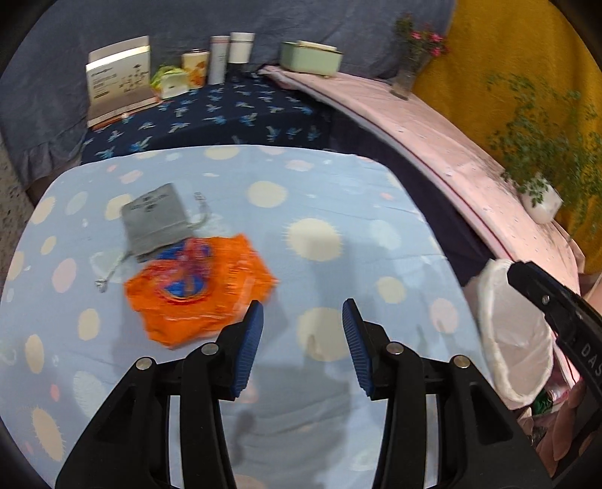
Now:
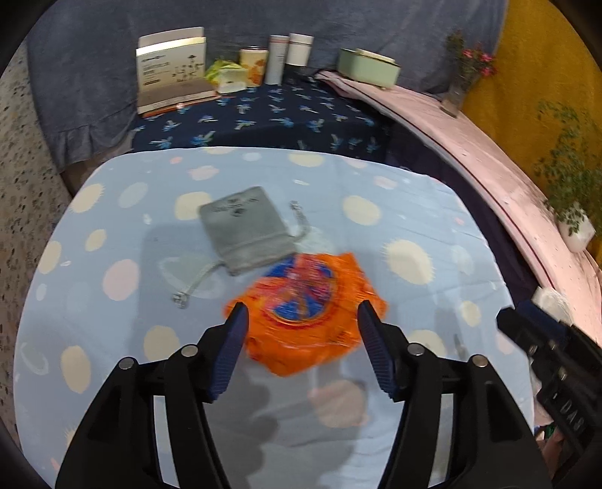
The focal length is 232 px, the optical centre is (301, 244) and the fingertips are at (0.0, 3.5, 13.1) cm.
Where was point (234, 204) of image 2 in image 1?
[148, 201]
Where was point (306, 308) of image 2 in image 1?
[191, 285]
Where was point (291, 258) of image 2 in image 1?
[182, 243]
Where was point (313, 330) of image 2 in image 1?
[196, 305]
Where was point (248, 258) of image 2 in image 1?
[150, 246]
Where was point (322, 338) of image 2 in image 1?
[201, 312]
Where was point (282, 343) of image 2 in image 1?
[165, 316]
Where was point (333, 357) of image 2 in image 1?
[207, 328]
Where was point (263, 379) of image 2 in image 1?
[159, 351]
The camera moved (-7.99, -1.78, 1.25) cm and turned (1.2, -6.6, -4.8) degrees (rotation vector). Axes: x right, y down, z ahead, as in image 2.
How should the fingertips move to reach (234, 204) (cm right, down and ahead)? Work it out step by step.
Same point in image 1: (148, 201)
Lens distortion: too large to triangulate
Depth by eye ≈ 23.7 cm
Right of the camera ≈ -7.1 cm
Down from the camera ≈ -4.3 cm
From the fingertips = (right, down, depth) - fingertips = (-7.1, -4.3, 23.7) - (0.0, 3.5, 13.1) = (-7.1, -7.8, 10.6) cm
Is that point where the fingertips would close? no
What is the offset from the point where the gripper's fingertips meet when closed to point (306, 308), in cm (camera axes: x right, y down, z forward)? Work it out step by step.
Same point in image 1: (191, 285)
Lens distortion: too large to triangulate
Depth by eye ≈ 17.7 cm
Right of the camera = (x - centre x) × depth / focal length = (306 - 301) × 17.7 / 232 = 0.4 cm
Down from the camera = (y - centre y) × depth / focal length = (308 - 244) × 17.7 / 232 = 4.9 cm
From the fingertips = (right, down, depth) - fingertips = (0.4, 4.9, 17.7) - (0.0, 3.5, 13.1) = (0.4, 1.4, 4.6) cm
Is that point where the fingertips would close? no
